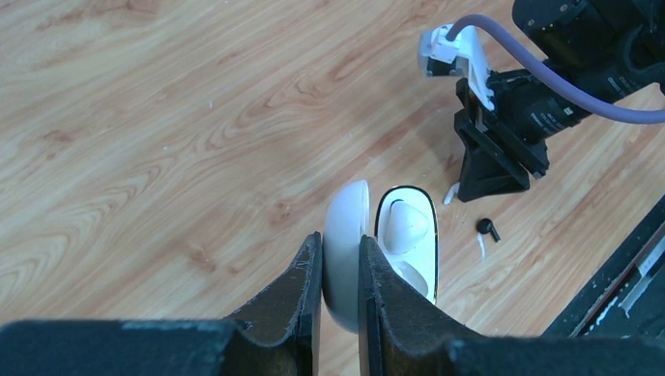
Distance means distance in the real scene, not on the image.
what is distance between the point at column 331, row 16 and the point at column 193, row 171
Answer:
Looks like 239 millimetres.
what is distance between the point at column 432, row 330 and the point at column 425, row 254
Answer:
Looks like 77 millimetres.
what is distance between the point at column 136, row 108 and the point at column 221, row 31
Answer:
Looks like 124 millimetres.
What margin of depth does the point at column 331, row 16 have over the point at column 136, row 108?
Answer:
The point at column 331, row 16 is 64 millimetres farther back.
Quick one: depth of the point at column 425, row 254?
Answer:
Depth: 148 millimetres.
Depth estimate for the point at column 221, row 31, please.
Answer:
The point at column 221, row 31 sits about 463 millimetres away.
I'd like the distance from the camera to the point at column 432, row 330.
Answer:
Estimated at 72 millimetres.
